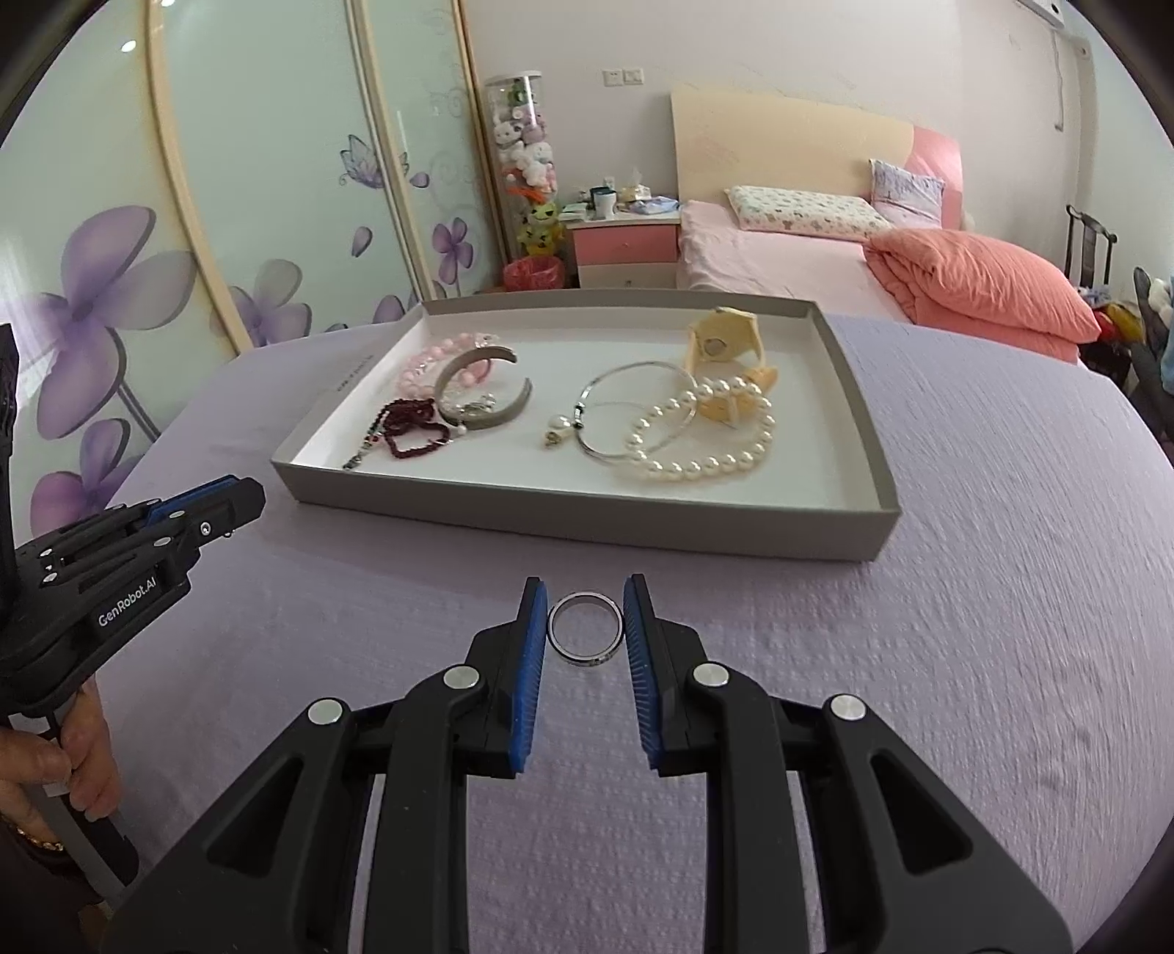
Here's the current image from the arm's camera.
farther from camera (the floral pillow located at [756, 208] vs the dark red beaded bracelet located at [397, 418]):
The floral pillow
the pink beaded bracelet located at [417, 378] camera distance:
32 cm
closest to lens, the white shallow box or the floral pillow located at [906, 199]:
The white shallow box
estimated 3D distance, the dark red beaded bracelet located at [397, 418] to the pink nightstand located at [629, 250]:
174 cm
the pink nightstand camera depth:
173 cm
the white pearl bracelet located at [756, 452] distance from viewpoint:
22 cm
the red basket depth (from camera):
191 cm
